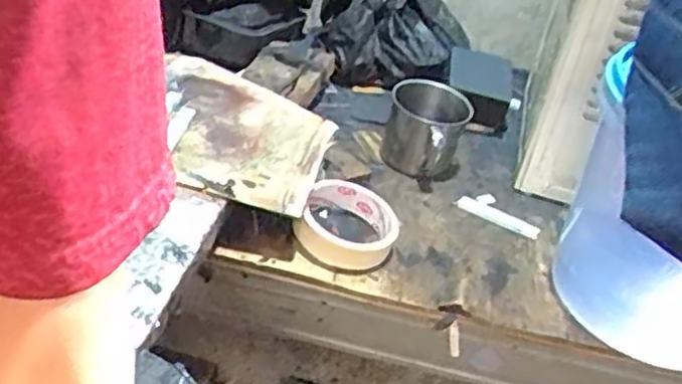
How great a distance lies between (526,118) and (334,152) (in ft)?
0.727

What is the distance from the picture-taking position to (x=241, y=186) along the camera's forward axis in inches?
23.11

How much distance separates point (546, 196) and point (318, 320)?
288 millimetres

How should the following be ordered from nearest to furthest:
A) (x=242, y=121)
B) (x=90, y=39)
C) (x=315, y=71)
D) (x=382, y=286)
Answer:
(x=90, y=39)
(x=382, y=286)
(x=242, y=121)
(x=315, y=71)

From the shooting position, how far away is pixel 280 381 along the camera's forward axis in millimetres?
1467

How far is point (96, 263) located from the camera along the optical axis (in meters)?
0.263

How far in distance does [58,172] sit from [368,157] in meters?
0.535

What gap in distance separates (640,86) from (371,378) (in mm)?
1046

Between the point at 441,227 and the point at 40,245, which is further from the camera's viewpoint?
the point at 441,227

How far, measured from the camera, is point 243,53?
819mm

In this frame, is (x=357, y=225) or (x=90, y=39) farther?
(x=357, y=225)

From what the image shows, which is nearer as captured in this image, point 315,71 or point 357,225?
point 357,225

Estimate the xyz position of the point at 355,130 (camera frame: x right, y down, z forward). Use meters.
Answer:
(0.016, -0.068, 0.788)

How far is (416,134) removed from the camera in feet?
2.299

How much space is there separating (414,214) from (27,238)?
0.473 metres

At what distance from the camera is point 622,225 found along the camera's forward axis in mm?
692

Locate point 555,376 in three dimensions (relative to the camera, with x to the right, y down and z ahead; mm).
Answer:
(190, 164, 634)

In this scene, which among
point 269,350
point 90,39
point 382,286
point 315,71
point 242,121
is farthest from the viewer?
point 269,350

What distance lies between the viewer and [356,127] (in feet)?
2.601

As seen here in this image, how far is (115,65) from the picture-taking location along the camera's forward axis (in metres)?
0.249

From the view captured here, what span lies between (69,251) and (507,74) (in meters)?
0.699

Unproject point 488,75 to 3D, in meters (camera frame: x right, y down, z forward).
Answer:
(0.178, -0.140, 0.862)

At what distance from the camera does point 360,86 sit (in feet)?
2.801
